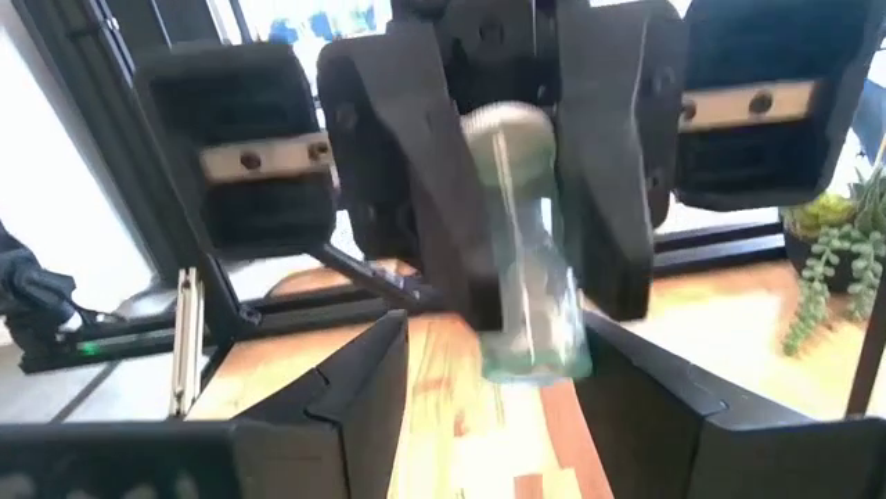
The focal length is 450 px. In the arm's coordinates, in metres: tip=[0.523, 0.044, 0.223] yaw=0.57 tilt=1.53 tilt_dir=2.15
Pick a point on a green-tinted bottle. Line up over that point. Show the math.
Green-tinted bottle: at (533, 348)
Where the gripper would land: (494, 326)
Gap right in the picture ≈ 0.007 m
Gap up in the picture ≈ -0.022 m
Picture right, in the arm's axes = (cos(yaw), sin(yaw)) = (cos(0.57), sin(0.57)) = (0.842, 0.540)
Picture up, in the arm's axes = (-sin(yaw), cos(yaw)) = (-0.540, 0.842)
Move = gap right · picture right + gap up · picture up = 0.007 · (0.842, 0.540) + (-0.022) · (-0.540, 0.842) = (0.018, -0.015) m
New position = tip + move = (0.523, 0.044) + (0.018, -0.015) = (0.541, 0.029) m
Length of the move = √(0.018² + (-0.015)²) = 0.023 m
Lined up before moving (within 0.02 m)? 0.023 ≥ 0.02, so no
